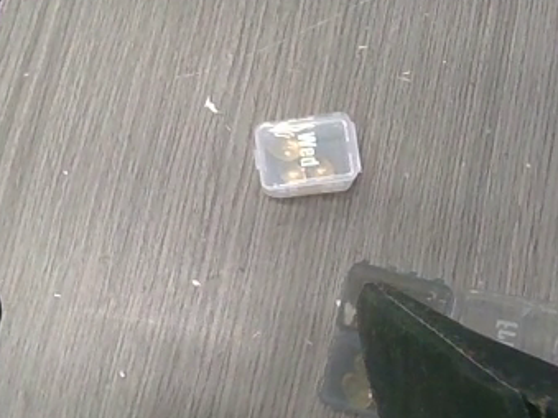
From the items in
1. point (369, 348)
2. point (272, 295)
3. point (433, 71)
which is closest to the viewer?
point (369, 348)

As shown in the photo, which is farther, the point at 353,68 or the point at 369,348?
the point at 353,68

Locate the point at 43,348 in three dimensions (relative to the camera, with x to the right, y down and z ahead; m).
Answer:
(-0.101, 0.060, 0.266)

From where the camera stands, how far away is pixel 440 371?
0.345 feet

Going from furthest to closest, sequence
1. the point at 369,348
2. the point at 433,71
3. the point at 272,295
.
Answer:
the point at 433,71, the point at 272,295, the point at 369,348

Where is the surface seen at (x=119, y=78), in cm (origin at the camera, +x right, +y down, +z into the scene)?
(-7.4, -6.0, 29.2)

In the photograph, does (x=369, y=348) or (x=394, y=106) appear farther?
(x=394, y=106)

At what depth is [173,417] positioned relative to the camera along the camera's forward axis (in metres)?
0.26

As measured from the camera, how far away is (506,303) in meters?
0.27

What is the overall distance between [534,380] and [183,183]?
20.8 centimetres

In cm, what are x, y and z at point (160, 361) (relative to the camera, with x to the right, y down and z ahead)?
(-5.0, 6.4, 26.6)

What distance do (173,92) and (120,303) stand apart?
0.10 metres

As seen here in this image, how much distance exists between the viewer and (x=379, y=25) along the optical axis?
0.30 metres

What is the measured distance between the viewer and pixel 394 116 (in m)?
0.29

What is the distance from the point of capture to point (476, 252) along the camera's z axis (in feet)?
0.91

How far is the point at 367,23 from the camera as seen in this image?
0.30 meters

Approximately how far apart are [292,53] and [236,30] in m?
0.03

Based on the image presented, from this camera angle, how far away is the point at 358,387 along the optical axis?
10.33 inches

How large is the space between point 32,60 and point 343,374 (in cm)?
19.9

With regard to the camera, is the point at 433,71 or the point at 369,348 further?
the point at 433,71

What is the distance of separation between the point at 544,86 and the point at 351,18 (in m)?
0.09

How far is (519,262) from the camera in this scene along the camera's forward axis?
27.6 cm

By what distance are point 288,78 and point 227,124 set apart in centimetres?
3.4
